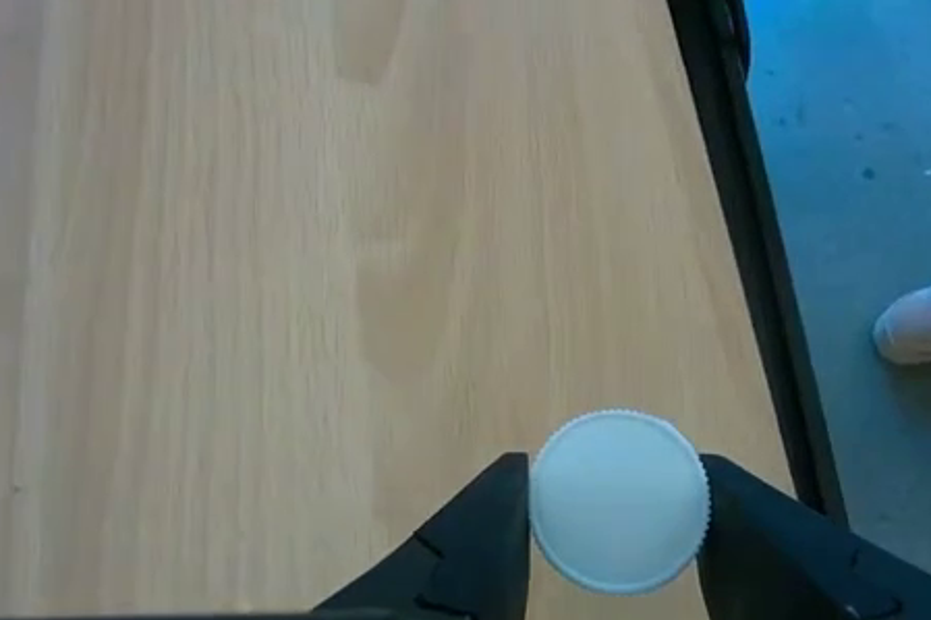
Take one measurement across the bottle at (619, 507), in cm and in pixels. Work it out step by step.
True size ≈ 2.6 cm
Edges: (619, 411), (619, 594)
Size in pixels = 594 - 411 = 183 px
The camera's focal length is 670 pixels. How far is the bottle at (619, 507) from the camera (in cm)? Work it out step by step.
Distance from the camera = focal length × true size / size in pixels = 670 × 2.6 / 183 = 9.5 cm
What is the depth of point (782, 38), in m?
1.29
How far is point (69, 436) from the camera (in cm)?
17.6
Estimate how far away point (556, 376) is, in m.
0.18
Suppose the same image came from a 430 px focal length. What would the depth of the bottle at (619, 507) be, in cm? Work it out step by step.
Distance from the camera = focal length × true size / size in pixels = 430 × 2.6 / 183 = 6.1 cm
